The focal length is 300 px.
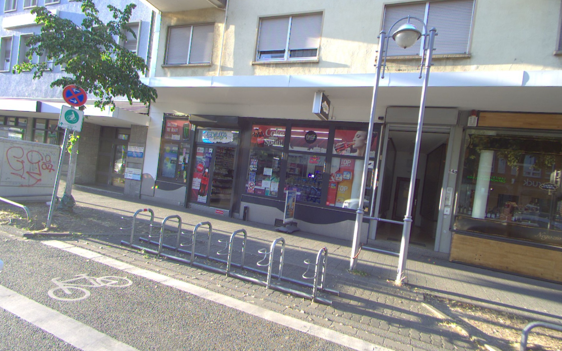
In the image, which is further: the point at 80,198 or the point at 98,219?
the point at 80,198

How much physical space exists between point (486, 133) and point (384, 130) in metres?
2.40

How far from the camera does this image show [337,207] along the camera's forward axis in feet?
28.3

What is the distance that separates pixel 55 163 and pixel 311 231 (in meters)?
7.83

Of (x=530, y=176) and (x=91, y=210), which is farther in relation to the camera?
(x=530, y=176)

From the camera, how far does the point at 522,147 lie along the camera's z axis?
6.89 meters

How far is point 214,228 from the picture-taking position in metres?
8.02

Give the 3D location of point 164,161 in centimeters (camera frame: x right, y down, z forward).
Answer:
(-436, -50, 1127)

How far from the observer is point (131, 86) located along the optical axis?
6.72 metres

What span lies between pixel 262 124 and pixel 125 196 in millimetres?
6532

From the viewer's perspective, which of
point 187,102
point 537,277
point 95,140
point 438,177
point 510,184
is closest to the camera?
point 537,277

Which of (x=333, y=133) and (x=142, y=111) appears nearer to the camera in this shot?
(x=333, y=133)

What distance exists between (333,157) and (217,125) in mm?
4023

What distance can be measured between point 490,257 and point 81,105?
959cm

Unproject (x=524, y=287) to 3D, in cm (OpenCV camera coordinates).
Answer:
(492, 218, 593)

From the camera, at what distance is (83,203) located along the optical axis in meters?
9.44

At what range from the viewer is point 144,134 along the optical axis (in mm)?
11707

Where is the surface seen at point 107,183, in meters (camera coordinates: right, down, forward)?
(-8.40, 0.39, 14.57)

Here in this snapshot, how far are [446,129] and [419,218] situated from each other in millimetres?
6141

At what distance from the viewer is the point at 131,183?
39.0 ft

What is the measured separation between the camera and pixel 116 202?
10264mm

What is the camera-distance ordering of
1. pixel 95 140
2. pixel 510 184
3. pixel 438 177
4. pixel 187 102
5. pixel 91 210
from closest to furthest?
pixel 91 210 < pixel 438 177 < pixel 187 102 < pixel 95 140 < pixel 510 184

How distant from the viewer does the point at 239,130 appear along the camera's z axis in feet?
32.5
